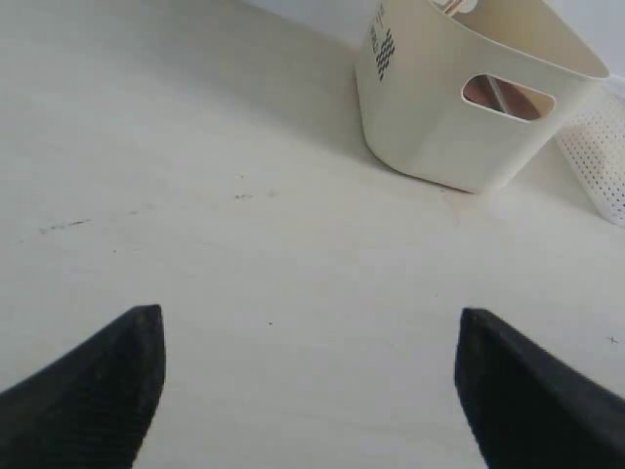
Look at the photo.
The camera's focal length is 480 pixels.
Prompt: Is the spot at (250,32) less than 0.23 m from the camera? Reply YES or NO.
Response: NO

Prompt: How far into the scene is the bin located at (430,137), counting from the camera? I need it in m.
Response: 0.418 m

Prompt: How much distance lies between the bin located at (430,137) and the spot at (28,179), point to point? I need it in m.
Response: 0.307 m

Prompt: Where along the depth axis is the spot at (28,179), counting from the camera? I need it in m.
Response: 0.308 m

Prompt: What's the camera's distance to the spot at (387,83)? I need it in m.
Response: 0.438 m

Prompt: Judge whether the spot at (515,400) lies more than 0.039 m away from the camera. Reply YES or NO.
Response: YES

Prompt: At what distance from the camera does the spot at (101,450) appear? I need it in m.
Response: 0.086 m

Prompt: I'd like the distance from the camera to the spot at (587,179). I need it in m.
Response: 0.569 m

